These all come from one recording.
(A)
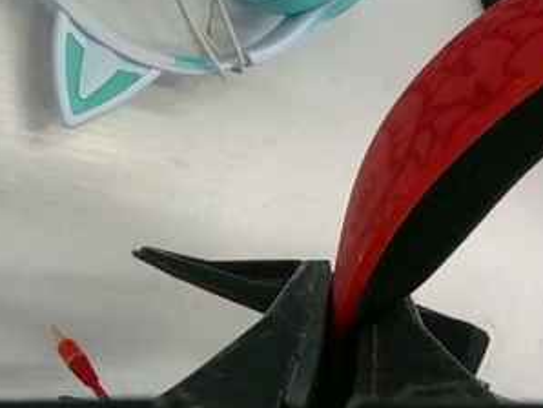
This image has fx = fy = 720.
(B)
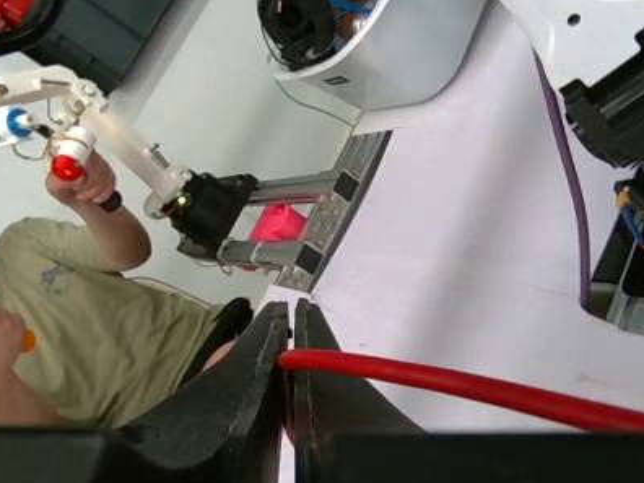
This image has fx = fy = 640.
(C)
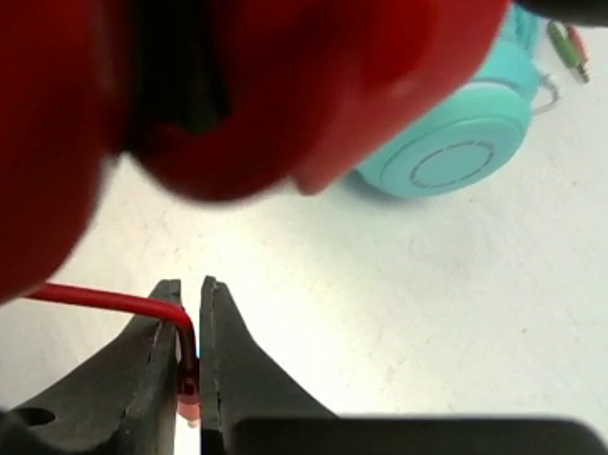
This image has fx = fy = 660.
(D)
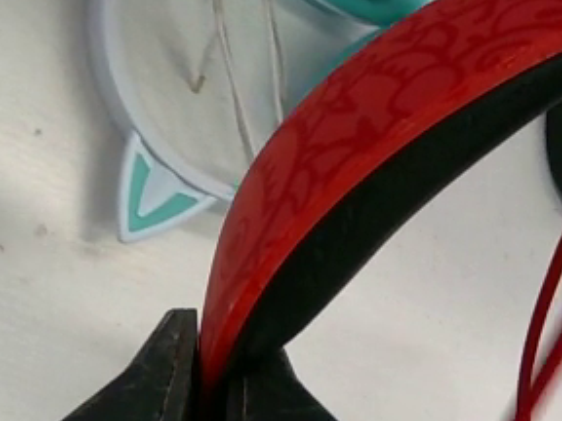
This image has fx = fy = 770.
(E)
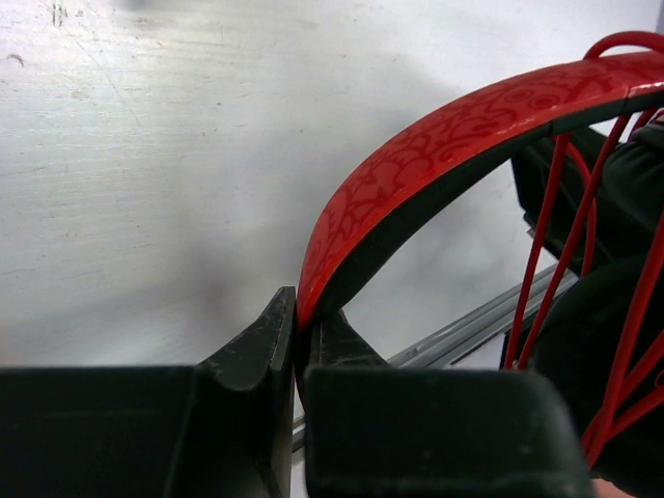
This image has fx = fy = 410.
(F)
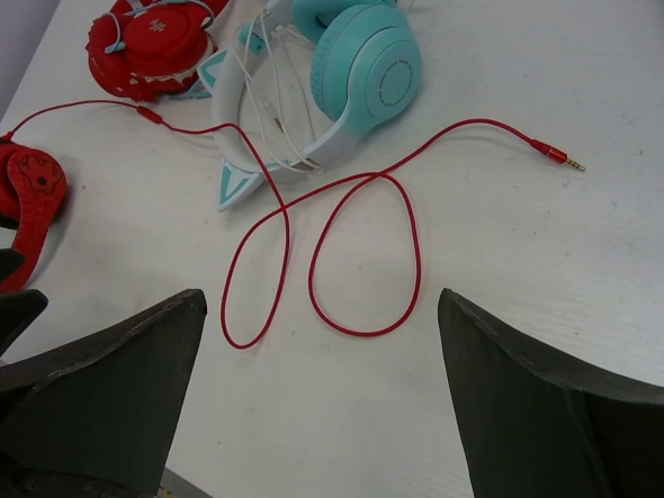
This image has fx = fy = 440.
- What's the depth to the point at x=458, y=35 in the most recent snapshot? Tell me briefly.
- Roughly 36 cm from the viewpoint.
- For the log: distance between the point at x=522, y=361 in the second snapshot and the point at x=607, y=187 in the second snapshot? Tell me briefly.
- Roughly 16 cm.
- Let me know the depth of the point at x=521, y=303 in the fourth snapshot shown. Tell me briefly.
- Close to 57 cm.
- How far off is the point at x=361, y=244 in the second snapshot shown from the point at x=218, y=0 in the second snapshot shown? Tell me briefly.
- 168 cm
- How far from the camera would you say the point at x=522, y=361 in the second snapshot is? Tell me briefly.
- About 48 cm.
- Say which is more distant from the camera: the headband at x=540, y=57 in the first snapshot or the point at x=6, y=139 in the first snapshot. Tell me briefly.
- Probably the point at x=6, y=139 in the first snapshot.
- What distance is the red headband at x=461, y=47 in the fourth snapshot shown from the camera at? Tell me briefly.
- Its depth is about 10 cm.
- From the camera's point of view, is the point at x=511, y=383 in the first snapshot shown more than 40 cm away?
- yes
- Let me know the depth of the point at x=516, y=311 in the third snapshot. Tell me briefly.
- 32 cm or so.
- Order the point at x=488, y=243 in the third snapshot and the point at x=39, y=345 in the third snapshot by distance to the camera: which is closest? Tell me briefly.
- The point at x=39, y=345 in the third snapshot.
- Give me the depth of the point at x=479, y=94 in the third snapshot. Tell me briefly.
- It's about 25 cm away.
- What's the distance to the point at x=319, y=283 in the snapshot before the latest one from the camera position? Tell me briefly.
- That's 10 cm.
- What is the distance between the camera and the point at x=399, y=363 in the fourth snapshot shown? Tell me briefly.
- Depth: 49 cm.
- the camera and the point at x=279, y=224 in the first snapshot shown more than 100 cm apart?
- no
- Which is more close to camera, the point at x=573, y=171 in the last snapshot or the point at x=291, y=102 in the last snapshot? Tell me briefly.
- That's the point at x=573, y=171 in the last snapshot.
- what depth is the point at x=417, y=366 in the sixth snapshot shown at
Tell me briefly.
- Estimated at 29 cm.
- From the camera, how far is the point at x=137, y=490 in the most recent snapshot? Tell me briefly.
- I'd say 10 cm.
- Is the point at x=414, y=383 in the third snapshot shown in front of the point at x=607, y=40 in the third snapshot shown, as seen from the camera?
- yes
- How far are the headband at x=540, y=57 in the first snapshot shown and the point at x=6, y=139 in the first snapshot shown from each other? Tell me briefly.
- I'd say 30 cm.
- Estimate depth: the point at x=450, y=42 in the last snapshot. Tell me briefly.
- Close to 36 cm.
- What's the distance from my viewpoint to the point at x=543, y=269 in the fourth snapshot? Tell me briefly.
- Looks like 58 cm.
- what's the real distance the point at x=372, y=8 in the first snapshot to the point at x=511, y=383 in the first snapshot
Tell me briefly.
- That's roughly 34 cm.
